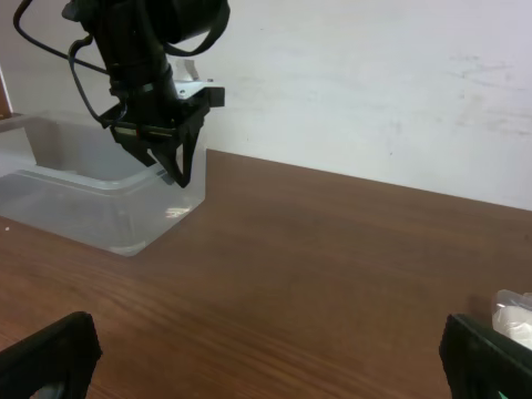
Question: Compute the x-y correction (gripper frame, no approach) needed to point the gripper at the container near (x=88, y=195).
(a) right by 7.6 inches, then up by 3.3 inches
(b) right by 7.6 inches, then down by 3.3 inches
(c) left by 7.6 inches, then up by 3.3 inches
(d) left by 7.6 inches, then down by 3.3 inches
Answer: (d) left by 7.6 inches, then down by 3.3 inches

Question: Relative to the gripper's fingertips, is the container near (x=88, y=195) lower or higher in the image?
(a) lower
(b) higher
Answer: (b) higher

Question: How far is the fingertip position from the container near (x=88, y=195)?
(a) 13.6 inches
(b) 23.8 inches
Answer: (a) 13.6 inches

